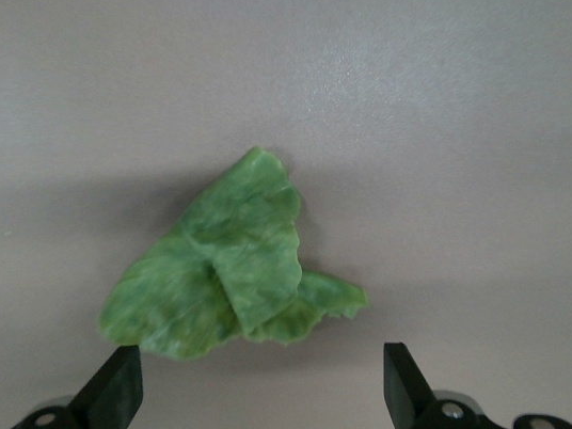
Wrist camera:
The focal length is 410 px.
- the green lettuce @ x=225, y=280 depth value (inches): 8.5
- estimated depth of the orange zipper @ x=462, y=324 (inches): Can't see any orange zipper
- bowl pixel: Can't see any bowl
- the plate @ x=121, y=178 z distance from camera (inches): Plate not visible
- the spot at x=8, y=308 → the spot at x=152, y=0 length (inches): 7.2
